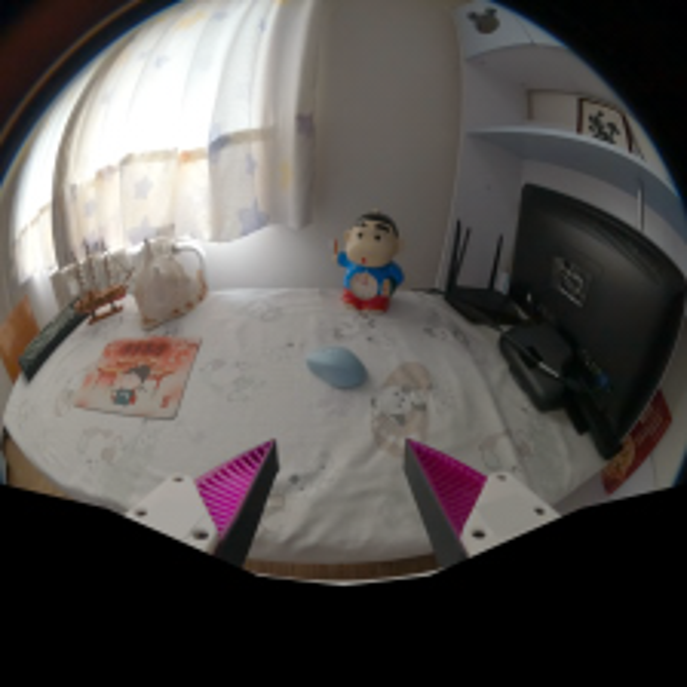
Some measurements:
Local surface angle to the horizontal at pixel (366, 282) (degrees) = 90
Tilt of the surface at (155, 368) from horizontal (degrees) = 2
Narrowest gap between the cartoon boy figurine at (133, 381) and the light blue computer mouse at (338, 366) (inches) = 11.5
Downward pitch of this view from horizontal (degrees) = 37
